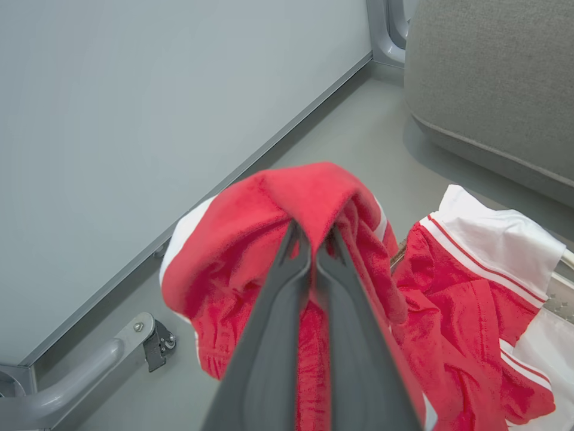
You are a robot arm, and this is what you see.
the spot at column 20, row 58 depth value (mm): 320
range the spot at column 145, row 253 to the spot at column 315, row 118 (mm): 490
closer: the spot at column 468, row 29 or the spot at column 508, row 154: spot at column 468, row 29
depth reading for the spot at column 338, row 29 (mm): 583
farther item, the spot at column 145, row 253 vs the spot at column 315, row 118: spot at column 315, row 118
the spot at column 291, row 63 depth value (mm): 556
